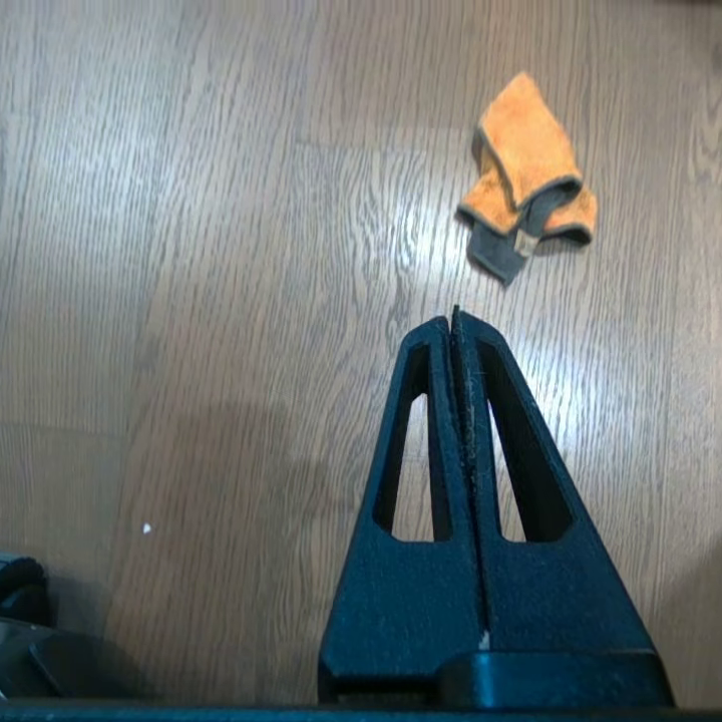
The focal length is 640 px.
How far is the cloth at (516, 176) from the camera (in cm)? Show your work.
Real size ≈ 11.4 cm
Edge pixels: (458, 207), (571, 149)
Size in the image = sqrt((571 - 458)^2 + (207 - 149)^2) = 127 px
Distance = focal length * real size / size in the image = 640 * 11.4 / 127 = 57.4 cm
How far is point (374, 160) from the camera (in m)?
0.62
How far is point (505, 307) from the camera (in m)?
0.61
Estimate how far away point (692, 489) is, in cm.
59.9
